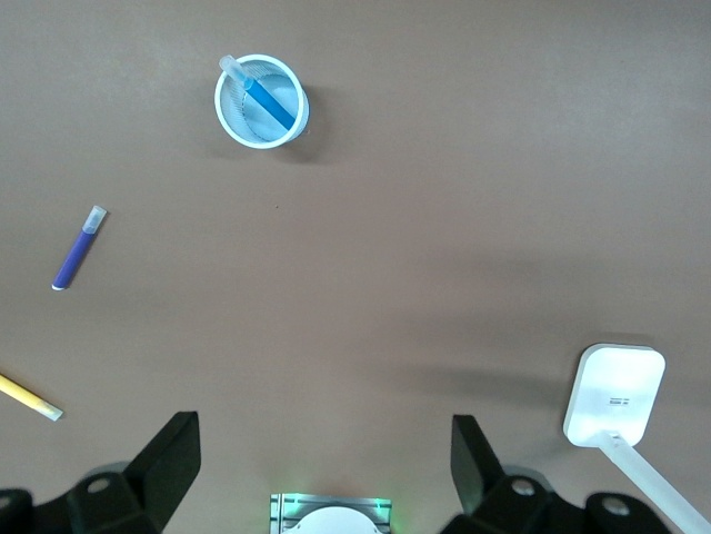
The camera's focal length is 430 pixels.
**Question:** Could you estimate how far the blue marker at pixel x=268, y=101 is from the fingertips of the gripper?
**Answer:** Roughly 0.384 meters.

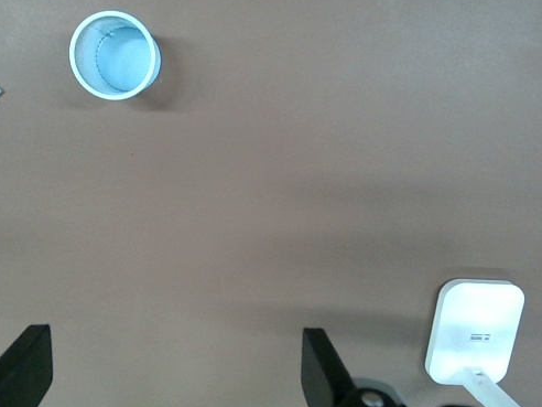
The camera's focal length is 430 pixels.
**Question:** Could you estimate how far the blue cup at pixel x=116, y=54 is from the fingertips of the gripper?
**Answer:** Roughly 0.442 meters.

